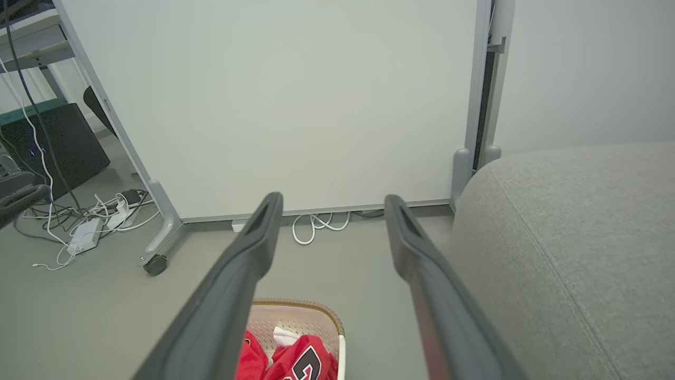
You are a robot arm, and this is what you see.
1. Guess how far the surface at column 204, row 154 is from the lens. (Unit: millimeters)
around 772 millimeters
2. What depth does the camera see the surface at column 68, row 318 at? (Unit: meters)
around 0.709 meters
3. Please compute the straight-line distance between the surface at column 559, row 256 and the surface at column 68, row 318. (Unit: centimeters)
around 114.6 centimeters
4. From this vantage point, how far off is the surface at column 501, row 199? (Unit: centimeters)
around 35.7 centimeters
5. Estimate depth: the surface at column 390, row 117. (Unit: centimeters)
around 66.5 centimeters
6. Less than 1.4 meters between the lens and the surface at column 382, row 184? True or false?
true
